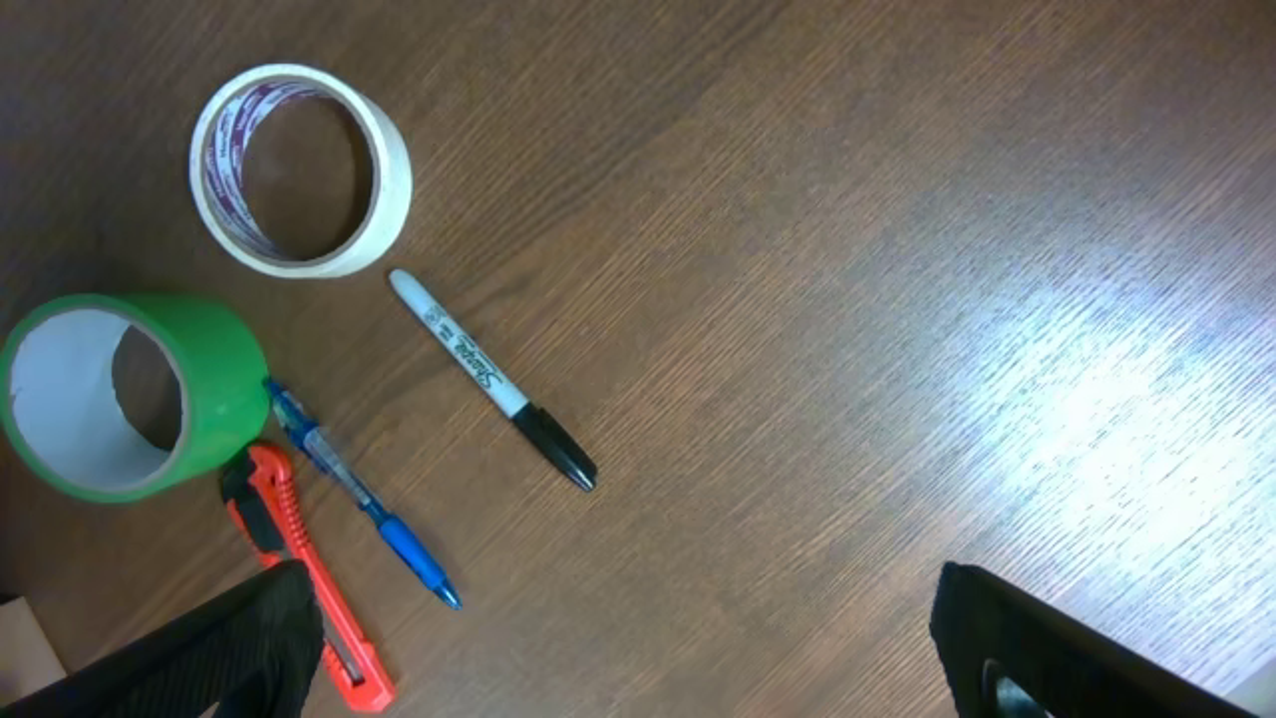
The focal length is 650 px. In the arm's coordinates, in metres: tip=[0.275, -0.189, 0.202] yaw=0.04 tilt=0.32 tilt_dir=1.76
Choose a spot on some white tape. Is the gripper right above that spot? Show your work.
White tape: at (268, 86)
Spot straight below the gripper: (657, 382)
Error right in the picture ~ -0.172 m
Error up in the picture ~ 0.133 m
Picture right, in the arm's axes = (cos(yaw), sin(yaw)) = (cos(0.04), sin(0.04)) = (0.999, 0.040)
Picture up, in the arm's axes = (-sin(yaw), cos(yaw)) = (-0.040, 0.999)
Move = error right * picture right + error up * picture up = -0.172 * (0.999, 0.040) + 0.133 * (-0.040, 0.999) = (-0.177, 0.126) m
Goal = tip + move = (0.275, -0.189) + (-0.177, 0.126) = (0.098, -0.063) m
Length of the move = sqrt((-0.177)**2 + 0.126**2) = 0.217 m
Lined up (within 0.02 m)? 0.217 >= 0.02, so no
